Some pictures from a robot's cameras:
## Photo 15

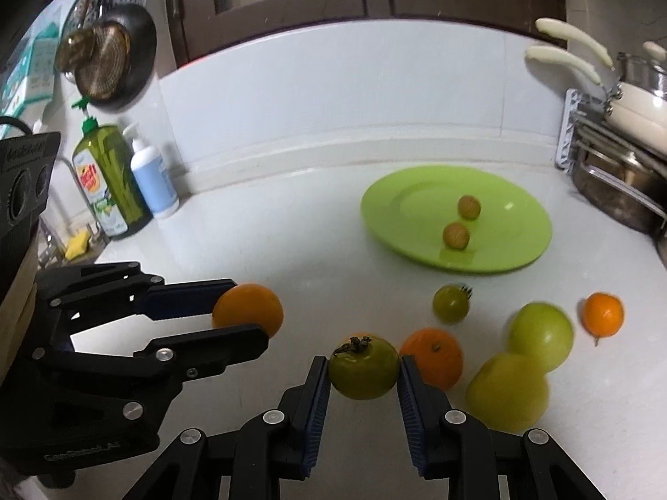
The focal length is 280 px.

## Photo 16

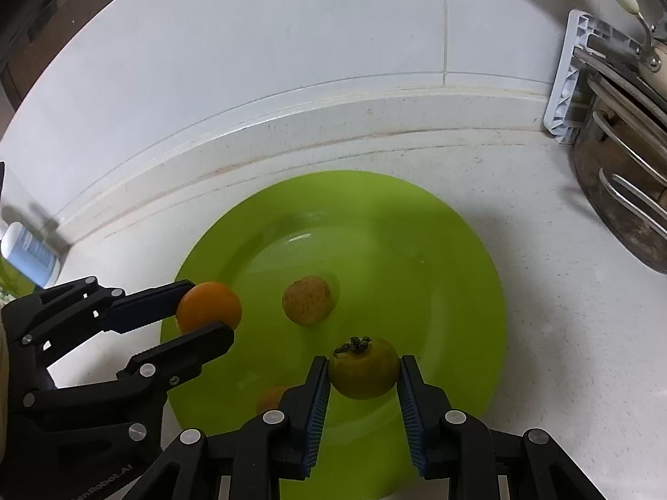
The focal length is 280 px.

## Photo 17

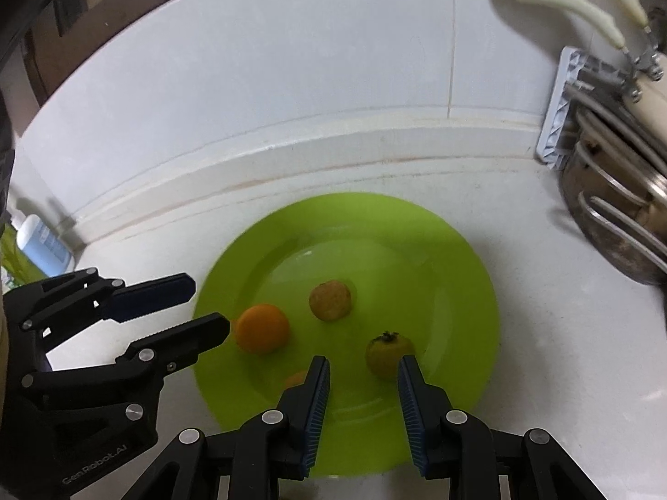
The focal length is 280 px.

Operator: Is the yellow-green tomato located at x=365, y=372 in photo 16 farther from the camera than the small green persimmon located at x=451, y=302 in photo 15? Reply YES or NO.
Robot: NO.
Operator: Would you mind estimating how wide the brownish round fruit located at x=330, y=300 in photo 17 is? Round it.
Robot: 0.03 meters.
